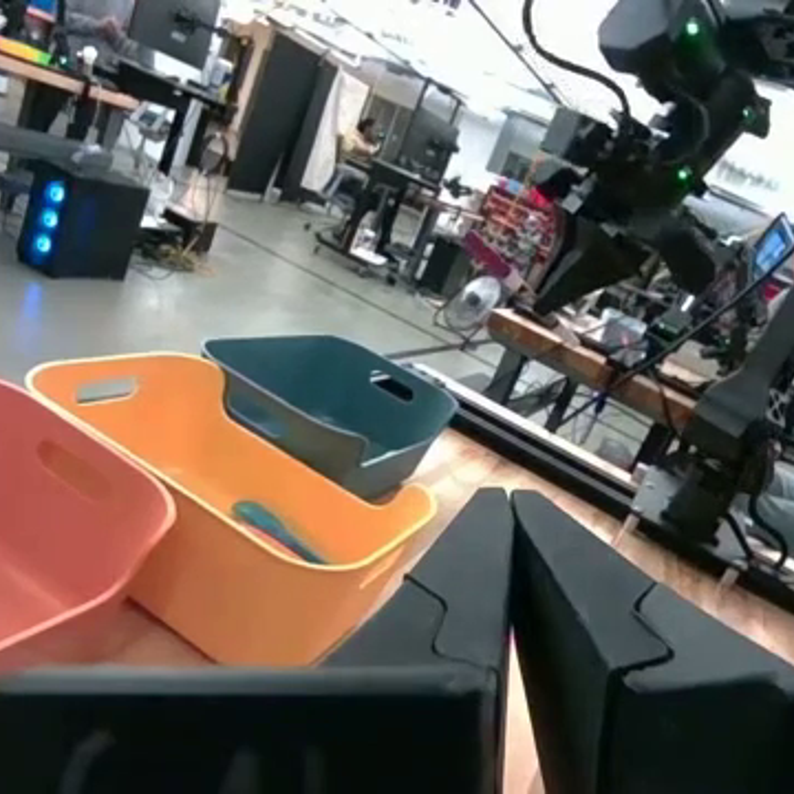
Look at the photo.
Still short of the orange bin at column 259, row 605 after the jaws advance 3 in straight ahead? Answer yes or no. Yes.
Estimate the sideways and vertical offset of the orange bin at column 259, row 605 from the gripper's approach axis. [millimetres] Move 95 mm left and 133 mm down.
